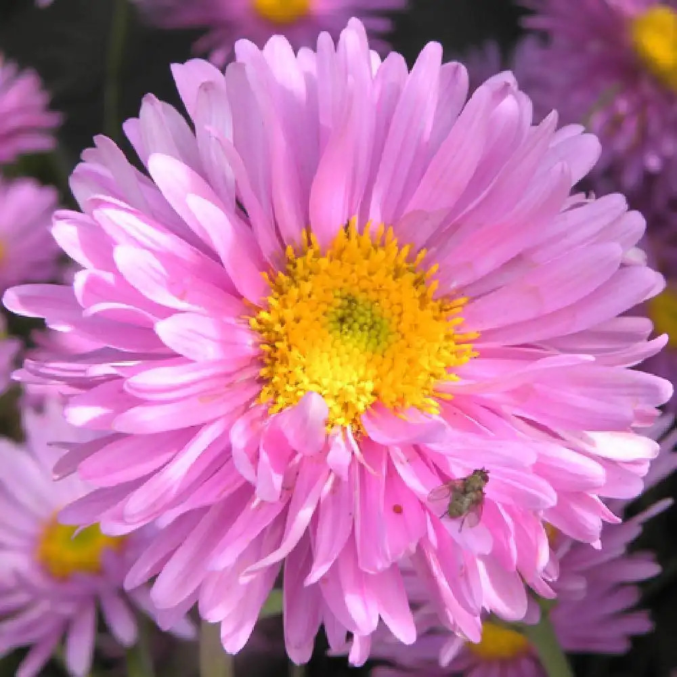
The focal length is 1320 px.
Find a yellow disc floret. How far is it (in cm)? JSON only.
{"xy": [357, 328], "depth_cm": 10.0}
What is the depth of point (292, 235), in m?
0.098
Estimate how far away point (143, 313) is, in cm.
8.9
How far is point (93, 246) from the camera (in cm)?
9.1
